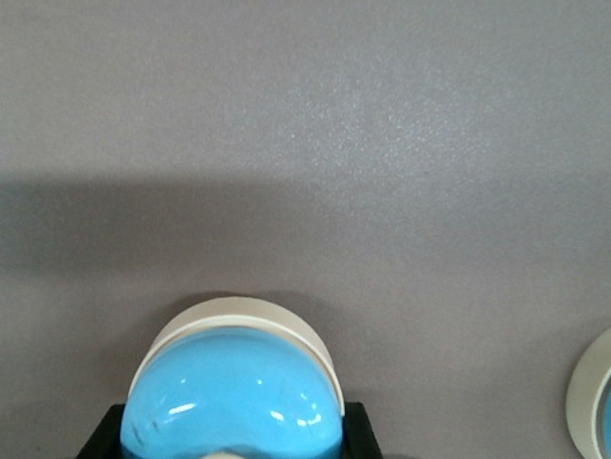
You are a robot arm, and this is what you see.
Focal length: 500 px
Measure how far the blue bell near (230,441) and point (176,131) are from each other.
0.090 metres.

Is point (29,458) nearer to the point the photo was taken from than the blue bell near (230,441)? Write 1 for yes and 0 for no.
0

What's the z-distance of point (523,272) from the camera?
0.170 metres.

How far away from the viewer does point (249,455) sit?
0.111 metres.

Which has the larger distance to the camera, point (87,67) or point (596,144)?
Point (596,144).

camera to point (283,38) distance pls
0.152 metres.

